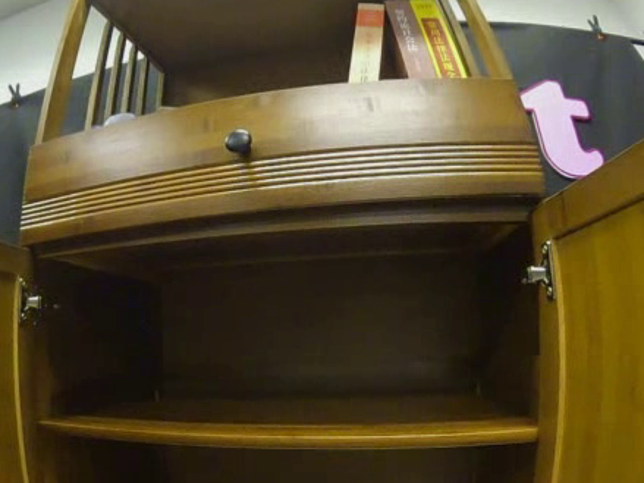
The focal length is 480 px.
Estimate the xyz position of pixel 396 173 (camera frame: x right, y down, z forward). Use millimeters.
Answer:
(75, -77, 457)

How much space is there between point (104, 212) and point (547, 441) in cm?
53.3

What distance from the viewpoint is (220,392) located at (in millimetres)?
832

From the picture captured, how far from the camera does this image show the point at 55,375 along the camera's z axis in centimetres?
51.9

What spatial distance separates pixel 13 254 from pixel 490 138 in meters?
0.552

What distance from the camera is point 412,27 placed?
69.2 centimetres

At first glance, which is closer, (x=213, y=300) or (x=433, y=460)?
(x=433, y=460)

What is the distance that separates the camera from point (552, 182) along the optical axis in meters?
0.960

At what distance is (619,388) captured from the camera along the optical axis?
26.5cm

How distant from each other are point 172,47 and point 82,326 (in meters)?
0.748

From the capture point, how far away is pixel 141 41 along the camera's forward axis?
0.922m

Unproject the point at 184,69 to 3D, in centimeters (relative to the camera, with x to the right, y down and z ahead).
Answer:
(-31.4, -49.9, 106.5)

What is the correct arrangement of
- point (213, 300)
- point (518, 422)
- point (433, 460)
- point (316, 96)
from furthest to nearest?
point (213, 300) > point (433, 460) > point (316, 96) > point (518, 422)

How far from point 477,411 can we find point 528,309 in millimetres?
166

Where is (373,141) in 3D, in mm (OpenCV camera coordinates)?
(55, -117, 472)

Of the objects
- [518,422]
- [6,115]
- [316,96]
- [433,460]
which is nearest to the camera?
[518,422]

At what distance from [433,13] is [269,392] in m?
0.829

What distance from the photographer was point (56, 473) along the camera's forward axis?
465 mm

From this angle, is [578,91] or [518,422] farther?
[578,91]

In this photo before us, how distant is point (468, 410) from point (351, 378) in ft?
1.046

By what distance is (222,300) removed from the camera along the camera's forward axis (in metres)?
0.884

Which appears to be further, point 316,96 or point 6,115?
point 6,115

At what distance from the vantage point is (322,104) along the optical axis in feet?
1.627
